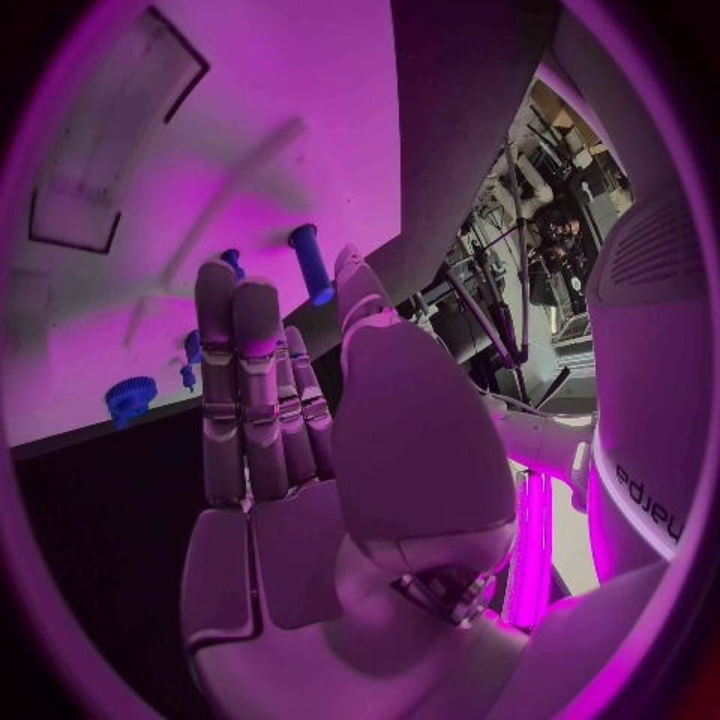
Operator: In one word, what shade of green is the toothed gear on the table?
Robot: Blue
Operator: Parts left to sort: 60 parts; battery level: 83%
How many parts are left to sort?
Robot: 60 parts
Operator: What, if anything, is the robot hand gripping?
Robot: The robot hand is not gripping anything.
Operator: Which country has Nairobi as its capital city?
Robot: Nairobi is the capital city of Kenya.
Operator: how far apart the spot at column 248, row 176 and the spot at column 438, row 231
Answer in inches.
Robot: 11.3in
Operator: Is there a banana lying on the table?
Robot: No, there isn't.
